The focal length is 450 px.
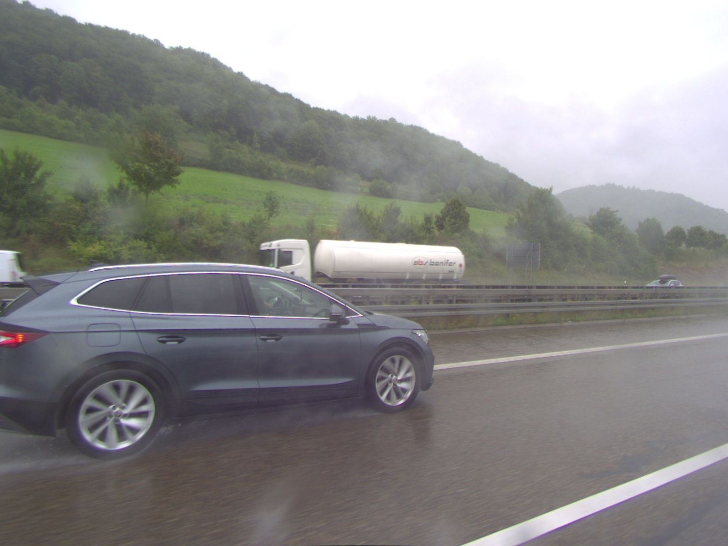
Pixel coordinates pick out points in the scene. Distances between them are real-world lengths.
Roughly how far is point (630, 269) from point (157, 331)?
7142 centimetres

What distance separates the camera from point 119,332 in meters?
3.61

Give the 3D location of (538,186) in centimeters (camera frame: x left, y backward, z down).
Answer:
(-2296, -5889, -1092)

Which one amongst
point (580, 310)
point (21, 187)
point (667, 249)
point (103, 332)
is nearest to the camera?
point (103, 332)

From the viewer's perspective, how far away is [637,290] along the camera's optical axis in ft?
60.6

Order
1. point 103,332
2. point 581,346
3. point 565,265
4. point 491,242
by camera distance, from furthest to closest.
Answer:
point 565,265
point 491,242
point 581,346
point 103,332

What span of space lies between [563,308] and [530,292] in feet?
6.32

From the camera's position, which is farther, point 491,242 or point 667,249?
point 667,249

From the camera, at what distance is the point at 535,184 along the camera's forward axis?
193ft

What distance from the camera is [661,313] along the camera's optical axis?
1847cm

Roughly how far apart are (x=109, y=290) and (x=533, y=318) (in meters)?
13.4

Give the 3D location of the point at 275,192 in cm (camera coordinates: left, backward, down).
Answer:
(820, -4167, -717)

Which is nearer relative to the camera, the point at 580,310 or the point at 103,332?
the point at 103,332

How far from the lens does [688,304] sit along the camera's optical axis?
2105 centimetres

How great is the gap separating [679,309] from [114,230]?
107 feet

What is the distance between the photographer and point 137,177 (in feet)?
117

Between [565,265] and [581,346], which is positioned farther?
[565,265]

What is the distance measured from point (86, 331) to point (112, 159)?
37143mm

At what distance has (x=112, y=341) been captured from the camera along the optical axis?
3.62 meters

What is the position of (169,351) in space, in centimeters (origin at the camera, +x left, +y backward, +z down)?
(165, -381, 64)

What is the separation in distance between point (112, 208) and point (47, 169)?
4585 mm

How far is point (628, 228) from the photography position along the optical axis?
63.8m

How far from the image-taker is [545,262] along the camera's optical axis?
5391cm
